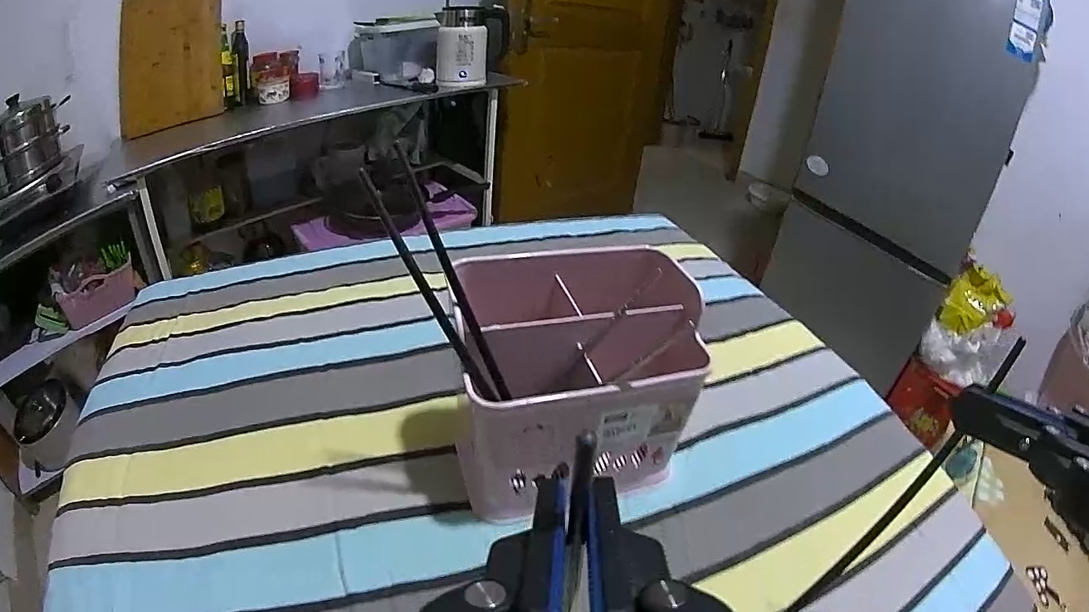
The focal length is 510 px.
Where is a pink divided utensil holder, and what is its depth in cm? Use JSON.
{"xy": [580, 365], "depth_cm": 30.9}
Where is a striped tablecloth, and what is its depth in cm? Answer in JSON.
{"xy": [248, 423], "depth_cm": 34.2}
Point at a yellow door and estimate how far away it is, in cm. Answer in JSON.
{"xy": [597, 0], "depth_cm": 147.8}
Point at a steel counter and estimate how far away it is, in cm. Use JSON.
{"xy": [292, 111], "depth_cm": 104.2}
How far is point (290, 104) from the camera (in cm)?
110.0
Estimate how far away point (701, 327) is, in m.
0.51
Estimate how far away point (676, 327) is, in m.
0.32
